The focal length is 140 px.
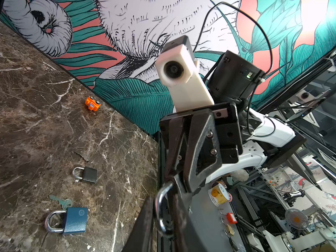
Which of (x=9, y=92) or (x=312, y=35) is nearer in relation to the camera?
(x=9, y=92)

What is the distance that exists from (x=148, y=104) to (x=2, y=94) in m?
0.451

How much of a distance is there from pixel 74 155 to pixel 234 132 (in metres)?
0.338

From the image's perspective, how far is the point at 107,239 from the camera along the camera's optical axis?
10.81 inches

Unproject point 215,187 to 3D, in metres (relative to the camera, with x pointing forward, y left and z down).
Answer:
(0.695, -0.225, 0.273)

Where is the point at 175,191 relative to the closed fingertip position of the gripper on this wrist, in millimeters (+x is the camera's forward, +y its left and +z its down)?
(19, -11, 1)

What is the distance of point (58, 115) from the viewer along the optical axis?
353 millimetres

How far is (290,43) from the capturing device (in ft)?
1.835

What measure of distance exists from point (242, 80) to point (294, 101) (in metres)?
0.646

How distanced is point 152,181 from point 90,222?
222 millimetres

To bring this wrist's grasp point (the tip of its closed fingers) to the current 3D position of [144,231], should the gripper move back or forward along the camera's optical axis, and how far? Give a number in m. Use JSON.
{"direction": "back", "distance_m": 0.030}

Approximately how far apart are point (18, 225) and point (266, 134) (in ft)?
1.549

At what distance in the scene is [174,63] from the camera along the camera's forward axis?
0.145 m

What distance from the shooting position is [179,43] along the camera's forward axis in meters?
0.143

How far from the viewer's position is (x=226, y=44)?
54.5 centimetres

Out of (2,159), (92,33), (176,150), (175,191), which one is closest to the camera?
(175,191)

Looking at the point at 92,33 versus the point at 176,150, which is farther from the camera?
the point at 92,33

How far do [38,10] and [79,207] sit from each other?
0.620 m

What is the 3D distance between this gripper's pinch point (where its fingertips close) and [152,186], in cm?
38.6

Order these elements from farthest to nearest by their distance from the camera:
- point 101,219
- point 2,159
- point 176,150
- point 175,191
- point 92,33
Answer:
point 92,33 → point 101,219 → point 2,159 → point 176,150 → point 175,191

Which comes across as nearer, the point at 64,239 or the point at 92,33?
the point at 64,239

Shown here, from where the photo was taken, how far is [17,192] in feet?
0.713

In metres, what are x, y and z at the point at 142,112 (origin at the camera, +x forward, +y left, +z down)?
(0.672, 0.122, -0.060)

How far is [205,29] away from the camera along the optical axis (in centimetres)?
51.4

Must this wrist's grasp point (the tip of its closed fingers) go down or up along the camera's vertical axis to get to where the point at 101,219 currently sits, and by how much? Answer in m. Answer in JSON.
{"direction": "down", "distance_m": 0.130}

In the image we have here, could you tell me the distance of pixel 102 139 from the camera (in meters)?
0.417

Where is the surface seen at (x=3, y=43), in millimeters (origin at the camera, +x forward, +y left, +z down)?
(362, 452, -215)
